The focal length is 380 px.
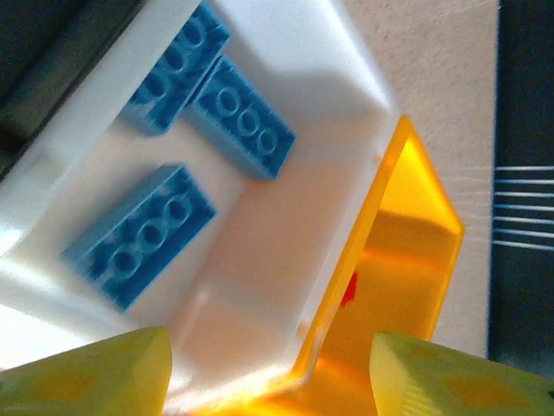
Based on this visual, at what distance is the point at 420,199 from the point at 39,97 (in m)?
0.22

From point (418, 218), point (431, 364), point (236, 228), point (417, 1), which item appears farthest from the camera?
point (417, 1)

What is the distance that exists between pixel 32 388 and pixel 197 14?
0.526ft

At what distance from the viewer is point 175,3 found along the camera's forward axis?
0.11 m

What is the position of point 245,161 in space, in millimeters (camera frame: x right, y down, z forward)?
(-17, -25, 205)

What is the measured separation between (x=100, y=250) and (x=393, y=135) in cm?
14.8

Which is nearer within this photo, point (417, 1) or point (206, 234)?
point (206, 234)

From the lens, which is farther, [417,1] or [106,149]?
[417,1]

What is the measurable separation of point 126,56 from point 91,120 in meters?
0.02

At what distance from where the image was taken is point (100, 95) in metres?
0.09

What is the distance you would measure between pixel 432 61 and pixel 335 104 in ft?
0.80

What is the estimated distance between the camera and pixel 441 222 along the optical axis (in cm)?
26.0

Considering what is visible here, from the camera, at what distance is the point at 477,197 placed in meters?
0.50

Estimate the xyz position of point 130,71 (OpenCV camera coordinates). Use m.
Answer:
(-0.039, -0.037, 0.099)

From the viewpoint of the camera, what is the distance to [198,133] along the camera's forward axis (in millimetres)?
197

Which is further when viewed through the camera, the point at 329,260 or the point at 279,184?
the point at 279,184

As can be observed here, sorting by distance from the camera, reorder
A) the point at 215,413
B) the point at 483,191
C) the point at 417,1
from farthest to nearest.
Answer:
the point at 483,191 > the point at 417,1 > the point at 215,413

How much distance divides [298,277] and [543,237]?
513mm

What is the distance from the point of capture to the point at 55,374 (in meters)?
0.07

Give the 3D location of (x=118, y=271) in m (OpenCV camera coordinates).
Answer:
(-0.067, 0.027, 0.155)

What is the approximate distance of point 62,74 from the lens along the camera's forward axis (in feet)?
0.31

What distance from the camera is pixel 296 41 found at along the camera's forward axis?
174 mm

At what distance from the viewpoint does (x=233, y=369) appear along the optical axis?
159 millimetres
